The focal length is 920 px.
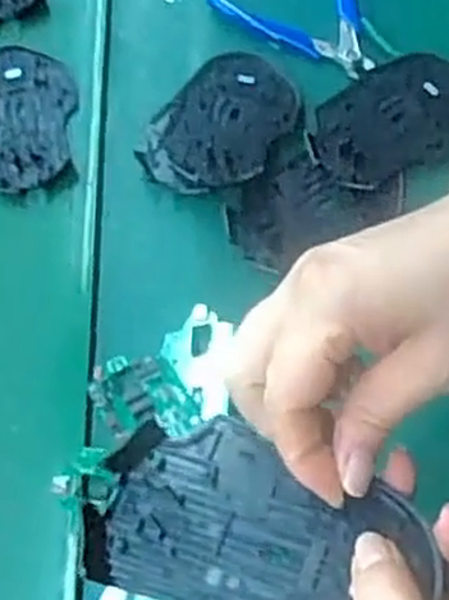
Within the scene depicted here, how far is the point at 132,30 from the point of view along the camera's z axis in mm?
646

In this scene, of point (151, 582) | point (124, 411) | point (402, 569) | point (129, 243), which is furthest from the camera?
point (129, 243)

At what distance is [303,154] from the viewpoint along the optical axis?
0.575m

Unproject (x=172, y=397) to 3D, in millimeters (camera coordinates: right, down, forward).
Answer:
(-28, 53, 522)

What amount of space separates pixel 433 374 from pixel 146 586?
0.118 m

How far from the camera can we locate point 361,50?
60.1 centimetres

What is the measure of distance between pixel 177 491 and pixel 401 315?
0.106 meters

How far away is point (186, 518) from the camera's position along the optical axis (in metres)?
0.324

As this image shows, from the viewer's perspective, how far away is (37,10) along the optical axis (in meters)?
0.656

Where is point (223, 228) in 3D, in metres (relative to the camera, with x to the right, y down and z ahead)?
(0.000, -0.045, 0.570)

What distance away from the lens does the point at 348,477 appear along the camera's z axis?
0.991 feet

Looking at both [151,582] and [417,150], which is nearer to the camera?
[151,582]

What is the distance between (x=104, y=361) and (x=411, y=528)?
275 millimetres

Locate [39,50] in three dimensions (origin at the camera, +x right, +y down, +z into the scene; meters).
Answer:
(-0.128, -0.174, 0.644)

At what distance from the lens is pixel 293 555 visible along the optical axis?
0.310m

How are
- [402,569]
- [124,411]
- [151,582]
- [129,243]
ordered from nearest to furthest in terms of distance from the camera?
1. [402,569]
2. [151,582]
3. [124,411]
4. [129,243]

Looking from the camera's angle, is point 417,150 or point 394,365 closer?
point 394,365

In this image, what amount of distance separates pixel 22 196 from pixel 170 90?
0.119 m

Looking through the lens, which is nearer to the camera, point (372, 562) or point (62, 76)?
point (372, 562)

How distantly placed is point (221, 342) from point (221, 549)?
0.221 meters

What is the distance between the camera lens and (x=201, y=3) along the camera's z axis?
62.9 centimetres

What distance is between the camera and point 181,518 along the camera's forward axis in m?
0.324
